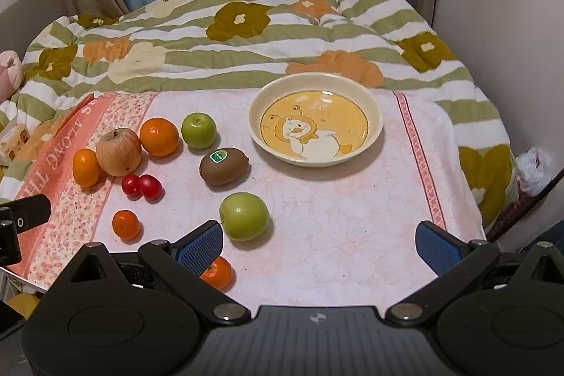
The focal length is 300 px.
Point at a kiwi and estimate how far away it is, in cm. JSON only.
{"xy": [224, 165], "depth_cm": 36.6}
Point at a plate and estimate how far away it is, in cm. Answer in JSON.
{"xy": [374, 138], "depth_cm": 40.2}
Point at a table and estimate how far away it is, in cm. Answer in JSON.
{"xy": [353, 219], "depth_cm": 35.8}
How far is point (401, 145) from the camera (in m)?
0.44
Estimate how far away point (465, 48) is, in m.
1.19
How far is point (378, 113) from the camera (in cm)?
43.9
